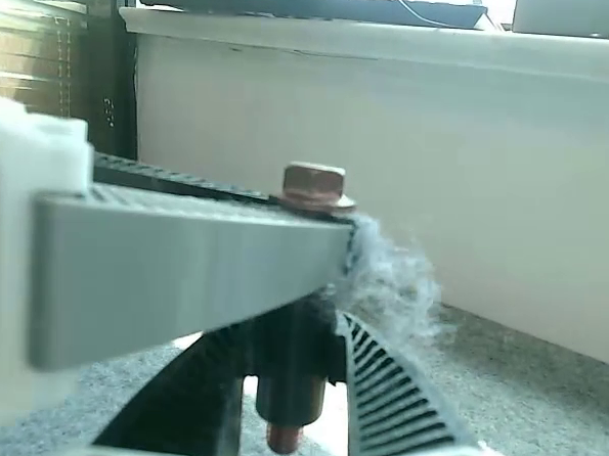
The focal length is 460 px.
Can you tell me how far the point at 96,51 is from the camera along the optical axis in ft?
2.260

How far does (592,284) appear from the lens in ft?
1.341

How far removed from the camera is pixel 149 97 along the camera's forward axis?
71.2 centimetres

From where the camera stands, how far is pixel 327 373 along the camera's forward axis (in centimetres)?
12.0

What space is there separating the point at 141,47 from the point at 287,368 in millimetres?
695

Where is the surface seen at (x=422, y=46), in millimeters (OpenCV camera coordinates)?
(108, -167, 423)

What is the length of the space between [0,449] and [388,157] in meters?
0.407

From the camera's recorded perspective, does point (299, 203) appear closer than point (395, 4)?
Yes

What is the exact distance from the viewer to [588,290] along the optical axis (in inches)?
16.21

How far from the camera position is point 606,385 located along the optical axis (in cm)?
38.2

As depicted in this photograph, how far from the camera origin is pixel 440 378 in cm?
36.9

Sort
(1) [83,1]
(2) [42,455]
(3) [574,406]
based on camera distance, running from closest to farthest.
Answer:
1. (2) [42,455]
2. (3) [574,406]
3. (1) [83,1]

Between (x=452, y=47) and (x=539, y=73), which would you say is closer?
(x=539, y=73)

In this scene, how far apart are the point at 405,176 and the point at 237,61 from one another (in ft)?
0.880

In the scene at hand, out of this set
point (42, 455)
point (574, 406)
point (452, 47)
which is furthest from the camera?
point (452, 47)

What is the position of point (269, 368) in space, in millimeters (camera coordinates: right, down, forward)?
(-9, 36, 118)

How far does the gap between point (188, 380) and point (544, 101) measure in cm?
41.0

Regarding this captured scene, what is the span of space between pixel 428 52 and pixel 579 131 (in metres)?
0.148

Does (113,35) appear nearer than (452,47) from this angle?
No

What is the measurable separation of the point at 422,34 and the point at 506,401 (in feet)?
1.056

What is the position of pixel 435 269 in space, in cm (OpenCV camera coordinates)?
(14.2, 4.5, 49.6)

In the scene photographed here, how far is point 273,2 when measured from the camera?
0.508 m

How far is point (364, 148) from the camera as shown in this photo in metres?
0.515
